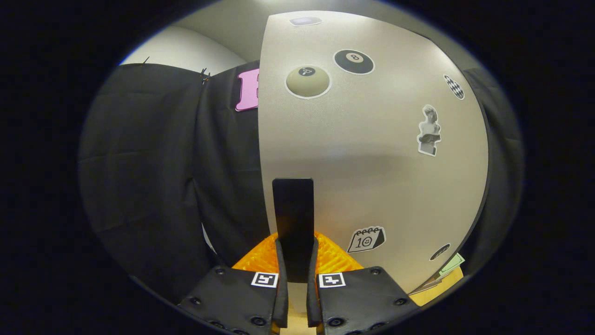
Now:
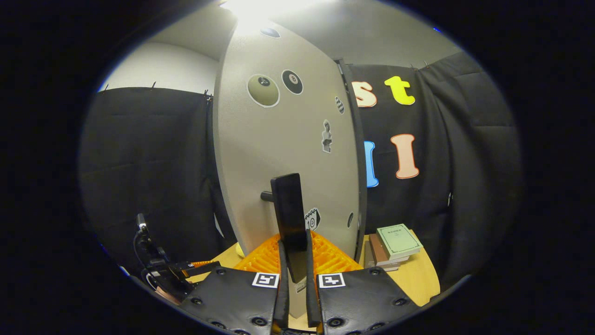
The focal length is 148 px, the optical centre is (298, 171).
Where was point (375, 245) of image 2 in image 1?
hidden
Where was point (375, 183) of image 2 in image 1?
hidden
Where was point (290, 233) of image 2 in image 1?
on the gripper
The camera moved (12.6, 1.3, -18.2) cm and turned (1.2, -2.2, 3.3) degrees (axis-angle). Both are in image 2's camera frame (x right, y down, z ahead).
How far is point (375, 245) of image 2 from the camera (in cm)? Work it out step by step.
In image 1: hidden, so can't triangulate
Estimated depth ≈ 58.9 cm
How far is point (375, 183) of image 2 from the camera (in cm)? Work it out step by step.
In image 1: hidden, so can't triangulate
Estimated depth ≈ 81.2 cm
